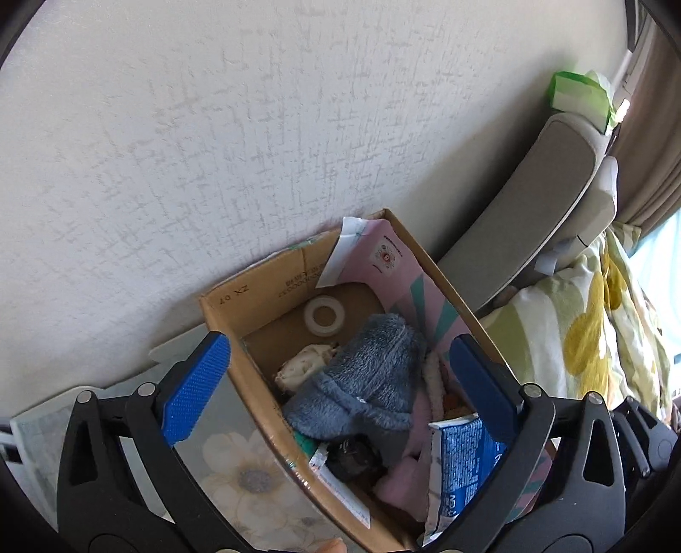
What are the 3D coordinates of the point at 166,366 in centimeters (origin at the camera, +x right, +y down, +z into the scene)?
(-18.3, 10.0, 21.5)

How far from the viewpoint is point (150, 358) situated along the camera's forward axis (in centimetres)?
21.3

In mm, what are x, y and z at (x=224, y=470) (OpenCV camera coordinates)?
(-111, 191, 175)

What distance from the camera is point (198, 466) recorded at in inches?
6.77

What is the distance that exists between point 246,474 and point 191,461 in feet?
0.191

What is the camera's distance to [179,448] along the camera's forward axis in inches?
6.94

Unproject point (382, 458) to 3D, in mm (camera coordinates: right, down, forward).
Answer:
(37, 169, 188)

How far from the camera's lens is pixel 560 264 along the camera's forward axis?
0.330m

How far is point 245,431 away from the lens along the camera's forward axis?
0.201 meters

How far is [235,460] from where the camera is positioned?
0.184m

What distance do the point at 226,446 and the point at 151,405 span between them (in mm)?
193

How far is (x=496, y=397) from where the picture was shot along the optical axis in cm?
6.5

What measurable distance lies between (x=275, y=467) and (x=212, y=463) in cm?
6.3

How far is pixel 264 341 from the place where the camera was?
0.252m

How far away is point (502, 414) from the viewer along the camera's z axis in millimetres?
60
